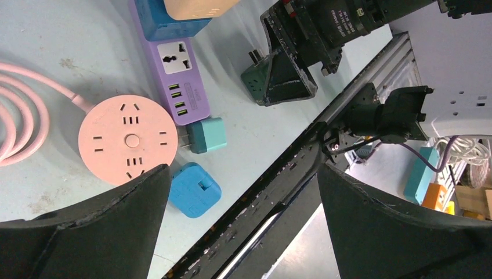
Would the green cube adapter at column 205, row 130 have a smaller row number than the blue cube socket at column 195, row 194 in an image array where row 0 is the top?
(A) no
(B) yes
(B)
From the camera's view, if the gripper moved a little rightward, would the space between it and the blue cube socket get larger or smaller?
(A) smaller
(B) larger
(B)
